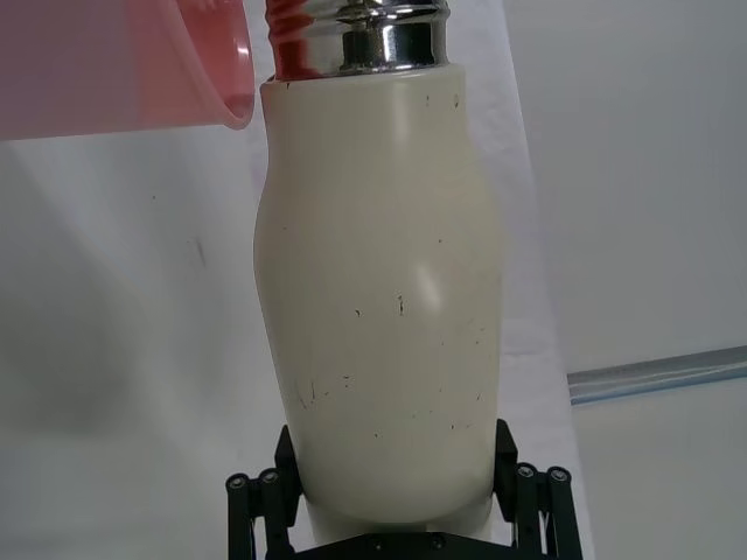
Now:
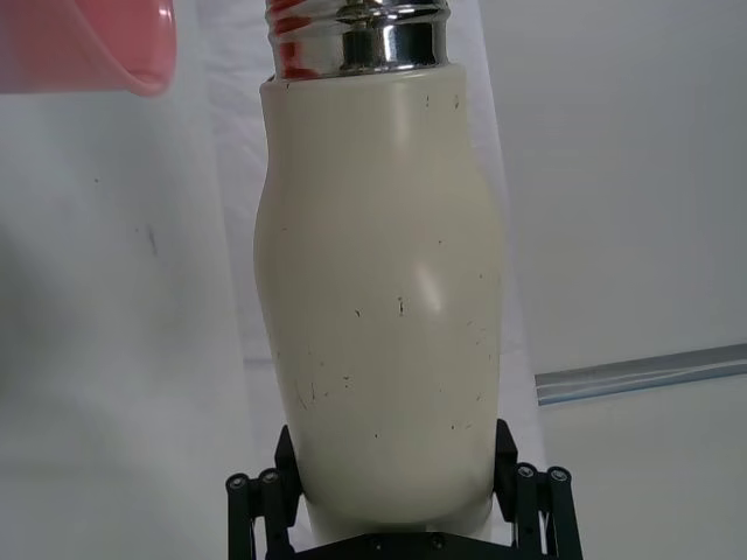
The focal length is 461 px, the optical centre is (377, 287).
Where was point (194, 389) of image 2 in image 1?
[239, 393]
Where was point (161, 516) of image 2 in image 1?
[217, 516]
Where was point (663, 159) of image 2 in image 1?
[692, 154]
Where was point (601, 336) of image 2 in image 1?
[630, 334]
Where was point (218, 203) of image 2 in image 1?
[253, 212]
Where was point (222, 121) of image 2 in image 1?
[253, 131]
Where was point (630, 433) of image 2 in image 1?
[662, 432]
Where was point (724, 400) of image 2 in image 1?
out of view
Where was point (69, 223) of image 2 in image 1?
[132, 240]
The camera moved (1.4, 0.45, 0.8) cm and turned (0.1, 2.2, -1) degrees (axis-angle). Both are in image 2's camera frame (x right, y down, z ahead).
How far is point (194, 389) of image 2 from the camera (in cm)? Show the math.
Same point in image 1: (239, 393)
Lens distortion: small
Without the rotation = (239, 393) rotated by (-0.1, -2.2, 1) degrees = (218, 393)
Disparity in x = 218 − 194 = 24 px
Pixels from centre = 218 − 377 = -159 px
Depth = (focal length × move right − pixels from centre × move ahead) ÷ disparity = (461 × 1.4 − (-159) × 0.8) ÷ 24 = (645.4 − (-127.2)) ÷ 24 = 772.6 ÷ 24 = 32.2 cm
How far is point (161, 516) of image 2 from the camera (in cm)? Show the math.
Same point in image 1: (217, 516)
Lens distortion: small
Without the rotation = (217, 516) rotated by (-0.1, -2.2, 1) degrees = (193, 517)
Disparity in x = 193 − 161 = 32 px
Pixels from centre = 193 − 377 = -184 px
Depth = (focal length × move right − pixels from centre × move ahead) ÷ disparity = (461 × 1.4 − (-184) × 0.8) ÷ 32 = (645.4 − (-147.2)) ÷ 32 = 792.6 ÷ 32 = 24.8 cm
